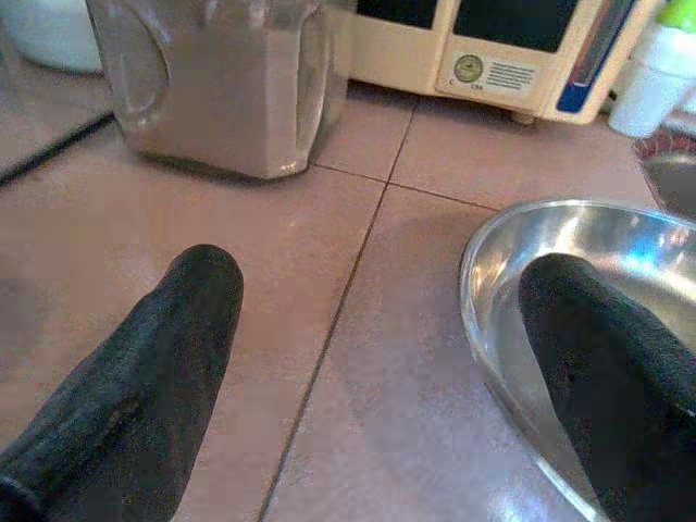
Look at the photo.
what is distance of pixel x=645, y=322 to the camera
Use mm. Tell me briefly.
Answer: That's 70 mm.
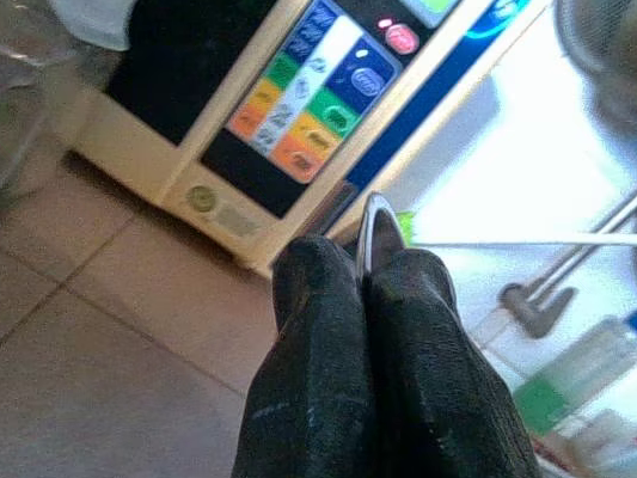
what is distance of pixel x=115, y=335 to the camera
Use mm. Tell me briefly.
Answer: That's 254 mm.
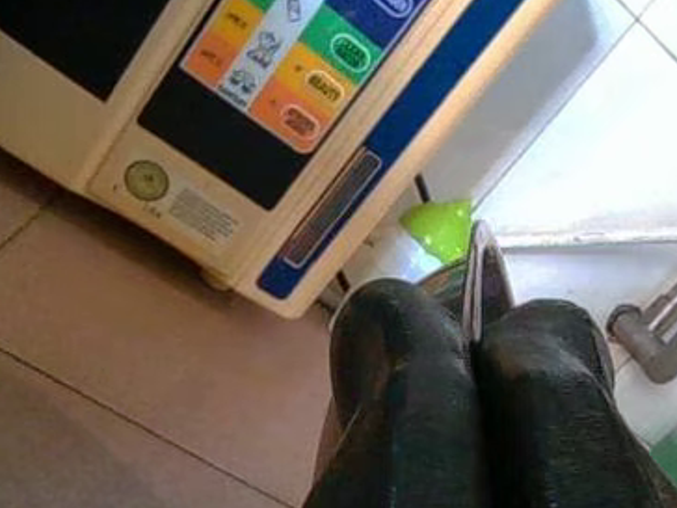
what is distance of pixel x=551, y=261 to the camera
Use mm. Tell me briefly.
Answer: That's 572 mm.
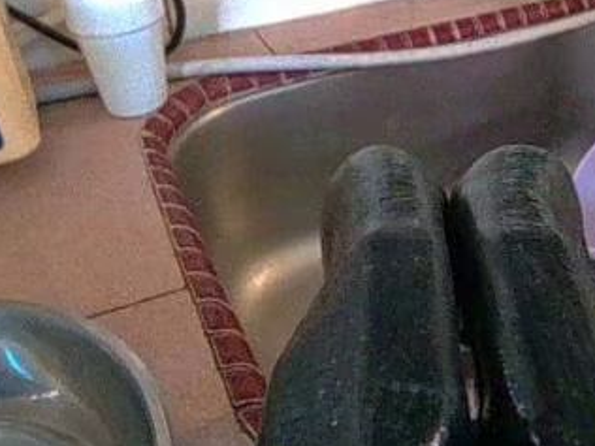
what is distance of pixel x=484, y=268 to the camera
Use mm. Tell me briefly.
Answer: That's 74 mm.
